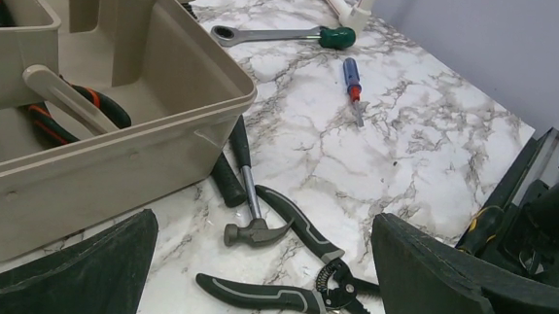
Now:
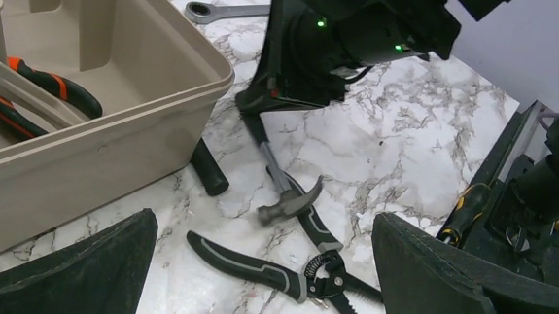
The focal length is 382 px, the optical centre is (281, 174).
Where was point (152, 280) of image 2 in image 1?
[170, 284]
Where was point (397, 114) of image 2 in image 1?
[411, 136]
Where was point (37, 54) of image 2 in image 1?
[73, 71]
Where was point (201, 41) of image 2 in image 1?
[226, 60]
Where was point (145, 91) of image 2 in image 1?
[170, 106]
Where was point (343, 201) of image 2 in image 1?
[356, 218]
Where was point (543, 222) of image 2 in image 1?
[558, 247]
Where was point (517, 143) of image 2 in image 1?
[532, 168]
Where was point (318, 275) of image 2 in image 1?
[329, 287]
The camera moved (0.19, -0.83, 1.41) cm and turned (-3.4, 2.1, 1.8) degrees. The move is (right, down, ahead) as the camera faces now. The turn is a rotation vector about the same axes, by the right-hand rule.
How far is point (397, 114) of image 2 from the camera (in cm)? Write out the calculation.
In image 1: (411, 136)
Lens distortion: small
Corrected for the turn = (411, 136) rotated by (3.4, -2.1, -1.8) degrees = (395, 110)
Parallax in y = 110 − 114 = -4 px, too small to triangulate
Depth by eye ≈ 52.1 cm
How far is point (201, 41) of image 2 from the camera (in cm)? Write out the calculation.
In image 1: (226, 60)
Lens distortion: small
Corrected for the turn = (226, 60) rotated by (3.4, -2.1, -1.8) degrees = (206, 36)
Parallax in x = 206 − 201 = 5 px, too small to triangulate
Depth by eye ≈ 28.6 cm
